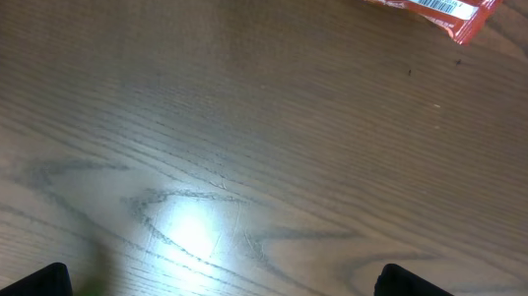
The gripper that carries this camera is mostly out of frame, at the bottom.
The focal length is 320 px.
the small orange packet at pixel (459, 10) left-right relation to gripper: right
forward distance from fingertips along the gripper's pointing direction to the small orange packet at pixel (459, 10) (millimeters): 173
